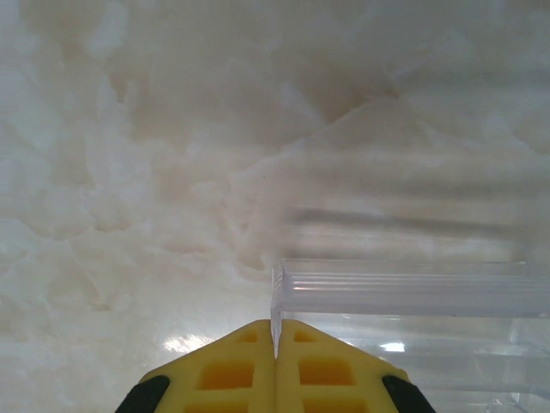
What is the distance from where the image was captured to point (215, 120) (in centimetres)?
15.1

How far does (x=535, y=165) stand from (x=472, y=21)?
0.065m

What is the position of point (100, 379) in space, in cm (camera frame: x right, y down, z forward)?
(-9.9, 9.5, 18.8)

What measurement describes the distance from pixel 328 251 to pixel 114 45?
13.4cm

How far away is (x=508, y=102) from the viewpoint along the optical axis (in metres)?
0.137

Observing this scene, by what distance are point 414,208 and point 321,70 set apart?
0.238 ft

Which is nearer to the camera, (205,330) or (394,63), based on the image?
(394,63)

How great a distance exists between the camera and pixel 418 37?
13.5cm

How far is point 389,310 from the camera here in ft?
0.431

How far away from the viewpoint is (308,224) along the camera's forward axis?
0.514 feet

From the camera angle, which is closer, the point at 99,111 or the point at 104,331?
the point at 99,111

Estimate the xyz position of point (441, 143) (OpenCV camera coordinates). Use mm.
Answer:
(71, -28, 143)

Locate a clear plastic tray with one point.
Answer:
(412, 288)

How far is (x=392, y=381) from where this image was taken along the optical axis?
61mm

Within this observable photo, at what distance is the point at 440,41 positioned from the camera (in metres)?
0.135

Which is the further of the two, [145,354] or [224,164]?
[145,354]

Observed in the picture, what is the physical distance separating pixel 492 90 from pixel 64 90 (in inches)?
7.39

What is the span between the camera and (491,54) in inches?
5.27
